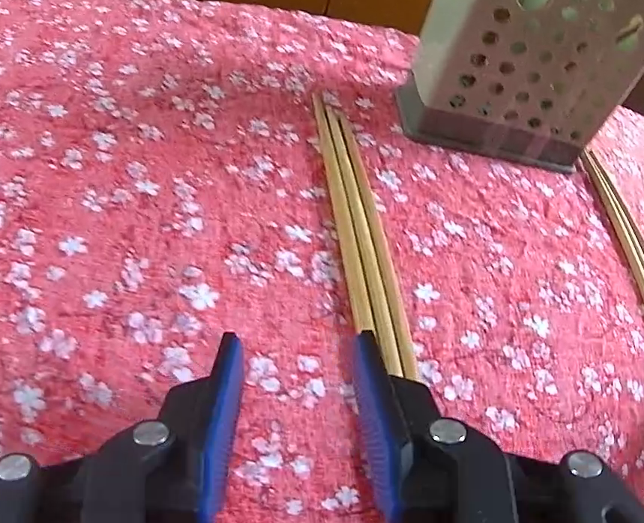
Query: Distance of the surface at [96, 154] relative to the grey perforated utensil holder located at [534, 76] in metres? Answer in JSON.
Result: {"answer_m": 0.23}
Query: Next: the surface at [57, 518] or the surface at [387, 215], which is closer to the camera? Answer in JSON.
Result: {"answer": "surface at [57, 518]"}
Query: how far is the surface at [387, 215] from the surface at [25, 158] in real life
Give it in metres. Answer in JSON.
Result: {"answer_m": 0.18}
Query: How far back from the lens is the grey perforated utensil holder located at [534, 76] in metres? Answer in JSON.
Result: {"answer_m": 0.22}
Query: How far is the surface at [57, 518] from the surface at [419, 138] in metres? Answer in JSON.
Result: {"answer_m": 0.25}
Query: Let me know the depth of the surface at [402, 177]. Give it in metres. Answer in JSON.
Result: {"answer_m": 0.23}
